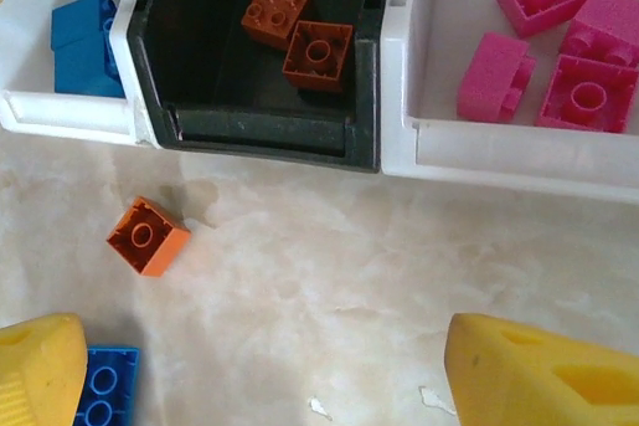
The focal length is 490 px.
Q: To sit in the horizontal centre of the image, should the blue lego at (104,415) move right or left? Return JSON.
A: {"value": "right"}
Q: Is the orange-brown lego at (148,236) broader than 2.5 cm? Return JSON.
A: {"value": true}
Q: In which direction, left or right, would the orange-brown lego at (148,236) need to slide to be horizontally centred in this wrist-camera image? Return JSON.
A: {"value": "right"}
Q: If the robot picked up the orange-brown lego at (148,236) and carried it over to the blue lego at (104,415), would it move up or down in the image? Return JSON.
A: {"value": "down"}
